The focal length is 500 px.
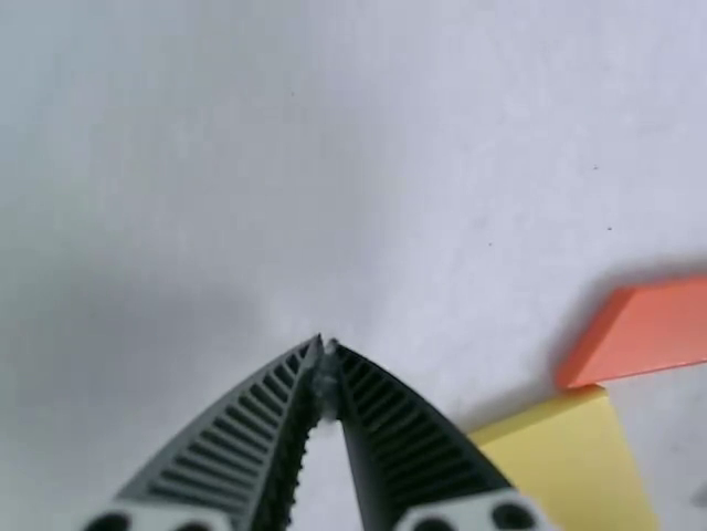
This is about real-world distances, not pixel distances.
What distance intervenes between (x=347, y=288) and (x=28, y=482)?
105mm

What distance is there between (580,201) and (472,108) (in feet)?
0.141

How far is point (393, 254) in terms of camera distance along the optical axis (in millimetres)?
147

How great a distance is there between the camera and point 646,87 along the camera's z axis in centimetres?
15.2

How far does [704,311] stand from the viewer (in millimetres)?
143

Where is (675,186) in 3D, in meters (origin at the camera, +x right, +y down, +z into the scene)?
(0.098, -0.025, 0.153)

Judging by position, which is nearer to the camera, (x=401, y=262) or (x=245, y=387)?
(x=245, y=387)

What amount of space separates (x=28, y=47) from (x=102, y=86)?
24 mm

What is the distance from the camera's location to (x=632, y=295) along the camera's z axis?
0.467 ft

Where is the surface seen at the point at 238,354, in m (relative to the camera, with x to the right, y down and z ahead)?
(-0.033, 0.025, 0.144)

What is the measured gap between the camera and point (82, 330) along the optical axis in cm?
14.1

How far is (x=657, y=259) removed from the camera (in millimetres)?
152

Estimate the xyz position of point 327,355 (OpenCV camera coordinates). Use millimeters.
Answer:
(-6, 22, 123)

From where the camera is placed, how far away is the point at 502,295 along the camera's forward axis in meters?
0.149

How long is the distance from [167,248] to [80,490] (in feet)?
0.238

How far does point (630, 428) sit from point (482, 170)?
9.0 centimetres

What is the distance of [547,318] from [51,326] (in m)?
0.143

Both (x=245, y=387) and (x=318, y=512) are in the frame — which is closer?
(x=245, y=387)

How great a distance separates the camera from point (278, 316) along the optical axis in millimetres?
145

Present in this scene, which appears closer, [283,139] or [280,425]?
[280,425]

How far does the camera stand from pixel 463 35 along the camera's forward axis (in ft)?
0.489
